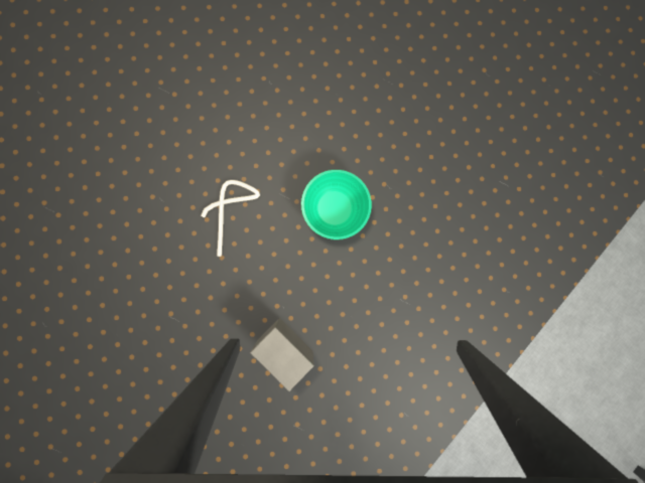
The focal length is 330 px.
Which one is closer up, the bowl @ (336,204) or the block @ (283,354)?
block

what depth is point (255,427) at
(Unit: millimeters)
432

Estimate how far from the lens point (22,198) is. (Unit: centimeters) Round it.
43

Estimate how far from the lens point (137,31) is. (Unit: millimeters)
451

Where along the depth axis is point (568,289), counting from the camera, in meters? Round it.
0.46

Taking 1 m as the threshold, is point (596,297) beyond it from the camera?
yes

